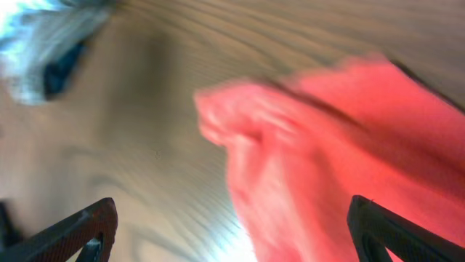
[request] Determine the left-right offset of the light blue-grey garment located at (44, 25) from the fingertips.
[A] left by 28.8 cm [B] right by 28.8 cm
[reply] [A] left by 28.8 cm
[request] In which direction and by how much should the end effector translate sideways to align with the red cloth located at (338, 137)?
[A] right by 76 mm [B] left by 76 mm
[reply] [A] right by 76 mm
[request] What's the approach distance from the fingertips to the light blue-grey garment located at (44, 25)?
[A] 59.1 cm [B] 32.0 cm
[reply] [B] 32.0 cm
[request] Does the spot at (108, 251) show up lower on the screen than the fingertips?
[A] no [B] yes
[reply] [B] yes
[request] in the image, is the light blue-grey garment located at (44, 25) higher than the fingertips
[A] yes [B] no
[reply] [A] yes
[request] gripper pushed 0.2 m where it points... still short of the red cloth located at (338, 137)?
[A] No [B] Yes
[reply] [A] No
